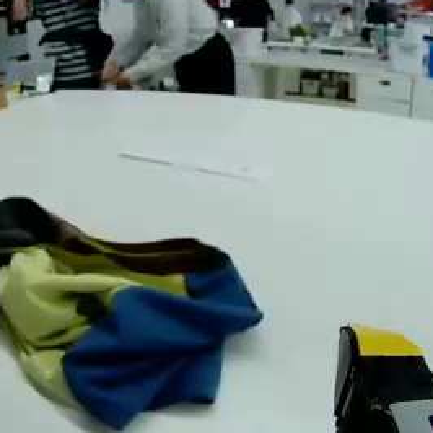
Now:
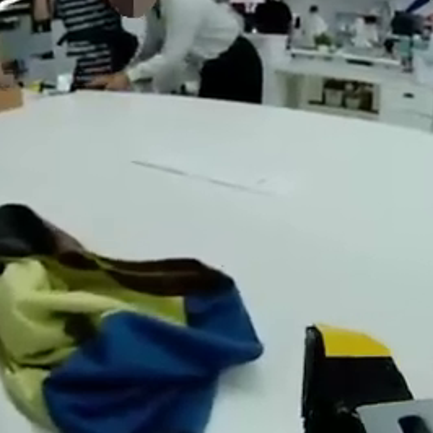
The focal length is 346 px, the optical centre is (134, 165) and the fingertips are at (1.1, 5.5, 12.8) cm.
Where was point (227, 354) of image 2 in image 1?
[229, 321]
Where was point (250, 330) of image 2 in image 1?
[248, 300]
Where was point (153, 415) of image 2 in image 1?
[167, 384]
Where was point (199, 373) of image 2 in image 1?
[205, 341]
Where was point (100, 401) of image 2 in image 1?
[117, 372]
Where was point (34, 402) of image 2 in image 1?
[54, 381]
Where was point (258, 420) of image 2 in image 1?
[264, 382]
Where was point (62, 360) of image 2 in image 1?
[76, 339]
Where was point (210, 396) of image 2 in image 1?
[218, 362]
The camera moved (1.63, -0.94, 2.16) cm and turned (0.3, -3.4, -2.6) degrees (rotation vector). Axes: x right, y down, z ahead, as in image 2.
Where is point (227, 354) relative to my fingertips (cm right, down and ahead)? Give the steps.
Same point in image 1: (229, 321)
Lens distortion: too large to triangulate
Depth by eye ≈ 21.6 cm
Right of the camera ≈ 6.6 cm
Down from the camera ≈ 13.5 cm
Offset = (right, down, depth) − fingertips = (6.6, 13.5, 21.6) − (1.1, 5.5, 12.8) = (5.5, 8.0, 8.8) cm
Between the fingers? no
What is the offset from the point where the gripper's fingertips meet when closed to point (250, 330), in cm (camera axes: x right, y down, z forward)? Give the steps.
Same point in image 1: (248, 300)
Lens distortion: too large to triangulate
Depth by eye ≈ 23.6 cm
Right of the camera ≈ 9.0 cm
Down from the camera ≈ 12.8 cm
Offset = (right, down, depth) − fingertips = (9.0, 12.8, 23.6) − (1.1, 5.5, 12.8) = (7.9, 7.3, 10.8) cm
Between the fingers? no
